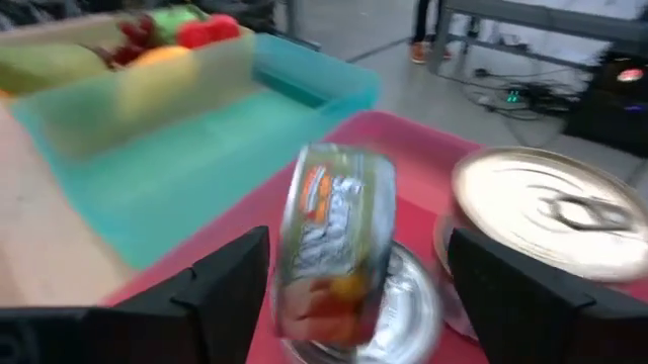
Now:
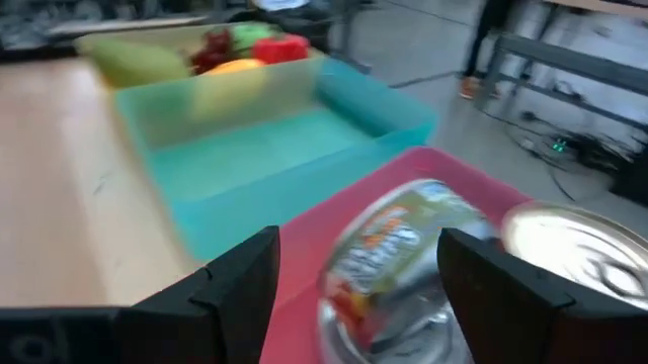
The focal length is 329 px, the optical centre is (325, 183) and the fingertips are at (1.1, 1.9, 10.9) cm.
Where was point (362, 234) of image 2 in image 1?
[306, 211]
